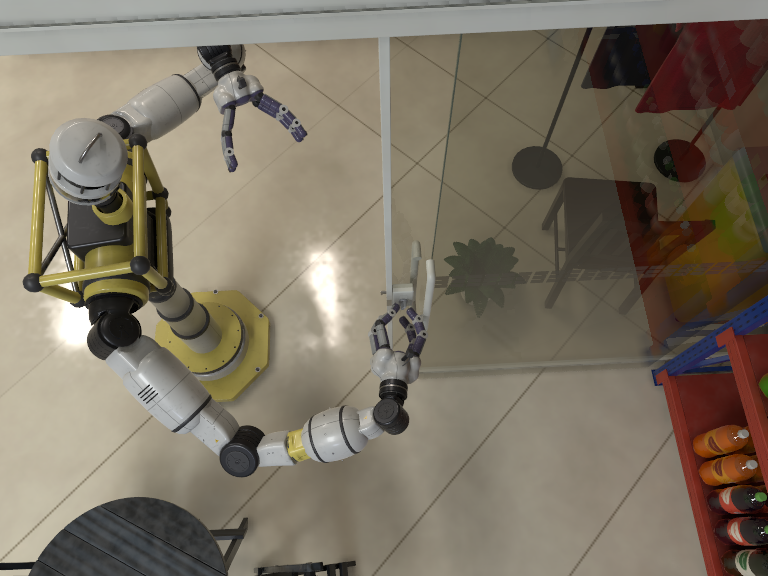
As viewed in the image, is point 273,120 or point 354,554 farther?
point 273,120

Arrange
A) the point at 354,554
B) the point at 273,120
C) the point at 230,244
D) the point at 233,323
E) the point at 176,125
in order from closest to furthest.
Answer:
the point at 176,125, the point at 354,554, the point at 233,323, the point at 230,244, the point at 273,120

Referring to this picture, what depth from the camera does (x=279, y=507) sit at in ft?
8.805

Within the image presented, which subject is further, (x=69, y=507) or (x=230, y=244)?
(x=230, y=244)

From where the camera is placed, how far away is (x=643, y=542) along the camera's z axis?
2.604 m

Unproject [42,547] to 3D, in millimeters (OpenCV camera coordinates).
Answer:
(-1498, 1138, 2634)

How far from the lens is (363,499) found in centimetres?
269.1

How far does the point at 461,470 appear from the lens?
2734mm

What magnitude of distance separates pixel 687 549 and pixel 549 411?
31.38 inches

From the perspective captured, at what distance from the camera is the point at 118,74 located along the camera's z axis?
3683 millimetres

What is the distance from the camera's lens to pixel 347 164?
339.7cm

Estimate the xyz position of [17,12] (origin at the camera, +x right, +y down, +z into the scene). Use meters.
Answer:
(-0.504, -0.379, 0.826)

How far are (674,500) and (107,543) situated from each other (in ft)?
7.539

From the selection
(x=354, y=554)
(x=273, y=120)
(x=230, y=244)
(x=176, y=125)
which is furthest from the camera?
(x=273, y=120)

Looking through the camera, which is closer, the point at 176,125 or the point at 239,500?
the point at 176,125

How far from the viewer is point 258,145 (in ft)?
11.345

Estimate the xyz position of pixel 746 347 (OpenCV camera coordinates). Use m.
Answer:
(1.320, 0.217, 2.187)

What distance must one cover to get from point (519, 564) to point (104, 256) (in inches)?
81.35

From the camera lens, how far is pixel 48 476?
2.752 metres

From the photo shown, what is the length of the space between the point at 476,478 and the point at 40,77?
3.456 metres

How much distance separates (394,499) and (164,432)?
1119 mm

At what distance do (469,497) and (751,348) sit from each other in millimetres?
1296

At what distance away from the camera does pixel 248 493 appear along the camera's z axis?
2709 mm
